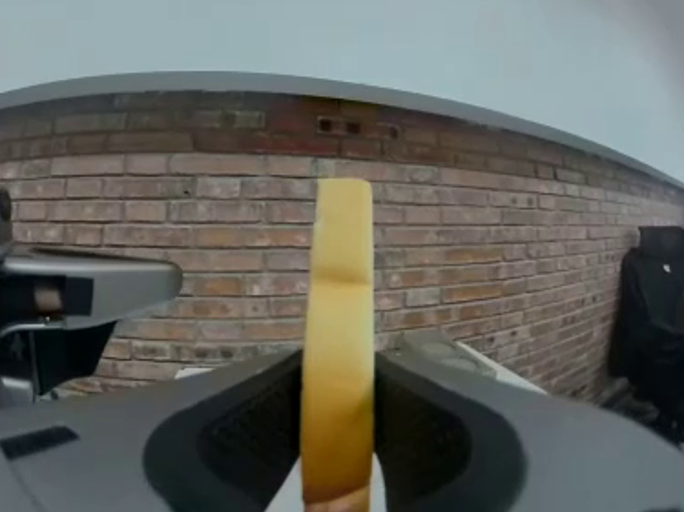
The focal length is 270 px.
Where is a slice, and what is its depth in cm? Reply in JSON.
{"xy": [340, 323], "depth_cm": 9.6}
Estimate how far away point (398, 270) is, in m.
0.715
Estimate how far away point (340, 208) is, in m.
0.108
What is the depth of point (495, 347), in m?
0.802
